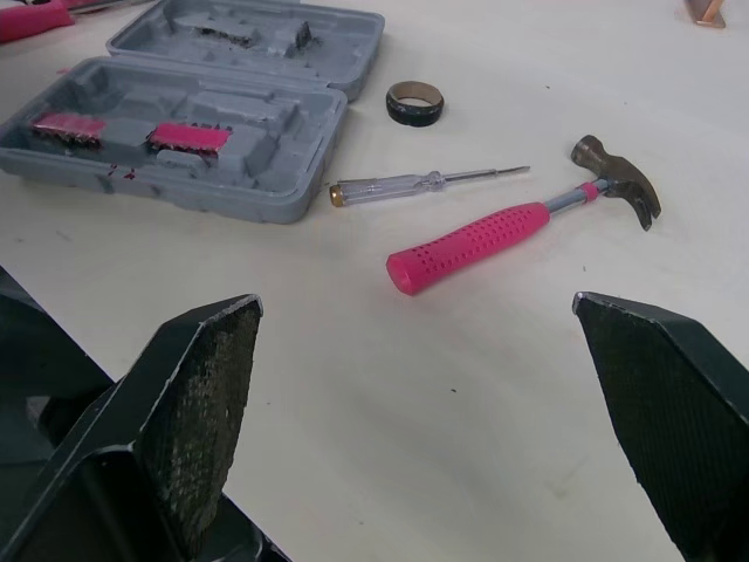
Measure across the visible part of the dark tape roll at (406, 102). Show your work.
Actual size ≈ 4.0 cm
Opposite edges: (387, 100), (442, 108)
Size in the image = √((442 − 387)² + (108 − 100)²) = 56 px
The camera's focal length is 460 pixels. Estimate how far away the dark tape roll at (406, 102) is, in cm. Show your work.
Depth = focal length × actual size ÷ size in the image = 460 × 4.0 ÷ 56 = 32.9 cm
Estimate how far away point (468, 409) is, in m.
0.192
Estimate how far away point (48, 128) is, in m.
0.277
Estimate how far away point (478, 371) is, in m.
0.204
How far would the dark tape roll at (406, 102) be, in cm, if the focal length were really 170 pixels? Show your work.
Depth = focal length × actual size ÷ size in the image = 170 × 4.0 ÷ 56 = 12.1 cm
